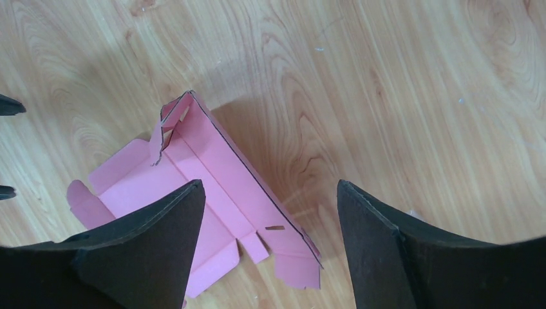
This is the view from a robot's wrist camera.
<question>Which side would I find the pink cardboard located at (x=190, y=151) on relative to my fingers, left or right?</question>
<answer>Left.</answer>
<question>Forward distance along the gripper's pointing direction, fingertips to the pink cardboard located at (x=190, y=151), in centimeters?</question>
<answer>8.8 centimeters.</answer>
